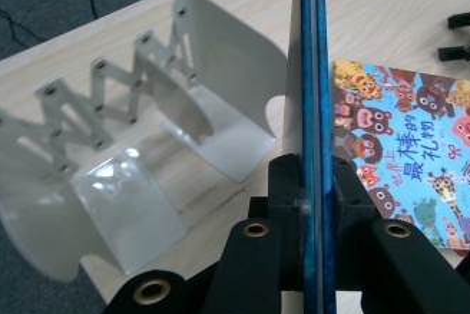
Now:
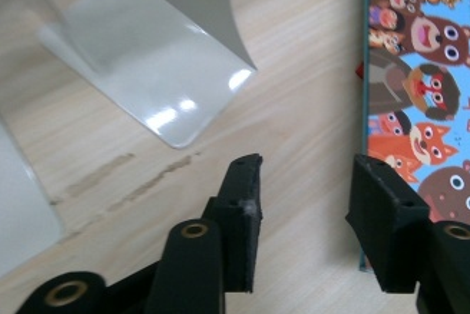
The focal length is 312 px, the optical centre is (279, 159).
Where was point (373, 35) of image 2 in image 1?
[337, 119]
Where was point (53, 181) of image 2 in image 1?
[179, 201]
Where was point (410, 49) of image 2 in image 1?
[356, 126]
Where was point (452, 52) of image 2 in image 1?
[379, 126]
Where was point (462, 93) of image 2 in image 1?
[384, 149]
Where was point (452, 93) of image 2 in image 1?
[378, 149]
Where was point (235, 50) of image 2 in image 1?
[265, 128]
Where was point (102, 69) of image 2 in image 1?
[196, 142]
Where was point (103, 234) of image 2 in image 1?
[206, 227]
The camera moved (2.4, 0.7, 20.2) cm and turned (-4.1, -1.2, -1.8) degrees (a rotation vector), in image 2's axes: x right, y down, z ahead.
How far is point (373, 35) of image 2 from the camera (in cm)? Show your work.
Same point in image 1: (337, 119)
Lens distortion: small
With the camera's turn undone = (337, 119) rotated by (4.1, 1.2, 1.8) degrees = (346, 98)
Shift in y = 98 - 35 = 63 px
Pixels from centre = 98 - 159 = -61 px
Depth = (focal length × move down - pixels from centre × move ahead) / shift = (312 × 0.7 - (-61) × 20.2) / 63 = (218.4 - (-1232.2)) / 63 = 1450.6 / 63 = 23.0 cm
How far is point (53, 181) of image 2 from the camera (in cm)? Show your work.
Same point in image 1: (179, 201)
Lens distortion: small
With the camera's turn undone = (179, 201) rotated by (4.1, 1.2, 1.8) degrees = (186, 175)
Shift in x = 186 - 53 = 133 px
Pixels from centre = 186 - 279 = -93 px
Depth = (focal length × move right - pixels from centre × move ahead) / shift = (312 × 2.4 - (-93) × 20.2) / 133 = (748.8 - (-1878.6)) / 133 = 2627.4 / 133 = 19.8 cm
